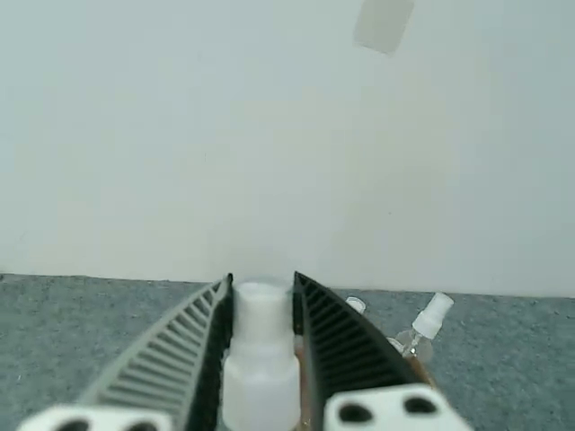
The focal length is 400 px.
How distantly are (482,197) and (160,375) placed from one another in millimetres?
582

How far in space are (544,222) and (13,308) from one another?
0.712m

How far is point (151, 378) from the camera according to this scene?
83 mm

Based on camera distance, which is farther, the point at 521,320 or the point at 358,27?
the point at 521,320

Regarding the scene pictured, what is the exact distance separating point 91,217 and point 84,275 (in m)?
0.083

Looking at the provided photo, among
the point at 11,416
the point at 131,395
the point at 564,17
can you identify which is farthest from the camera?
the point at 564,17

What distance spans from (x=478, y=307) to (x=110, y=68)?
0.591 meters

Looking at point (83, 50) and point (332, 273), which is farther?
point (332, 273)

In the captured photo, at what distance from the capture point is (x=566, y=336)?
611 mm

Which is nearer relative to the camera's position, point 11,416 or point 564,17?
point 11,416

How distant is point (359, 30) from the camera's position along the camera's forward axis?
0.437 m

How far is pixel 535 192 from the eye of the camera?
1.929ft

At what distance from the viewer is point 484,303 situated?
631 mm

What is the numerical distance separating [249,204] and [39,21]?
28.6cm

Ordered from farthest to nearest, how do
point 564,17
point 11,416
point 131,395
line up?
point 564,17, point 11,416, point 131,395

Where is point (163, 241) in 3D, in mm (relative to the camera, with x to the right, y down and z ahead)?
(-153, 29, 507)

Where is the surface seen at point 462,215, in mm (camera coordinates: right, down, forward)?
(256, -4, 593)

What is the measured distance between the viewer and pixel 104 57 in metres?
0.409

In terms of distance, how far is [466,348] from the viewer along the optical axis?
1.772 feet

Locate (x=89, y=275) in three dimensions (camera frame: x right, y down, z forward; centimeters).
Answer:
(-25.0, 7.2, 51.6)

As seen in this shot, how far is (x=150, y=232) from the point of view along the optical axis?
49.9 cm

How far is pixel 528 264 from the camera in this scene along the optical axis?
67.1 centimetres
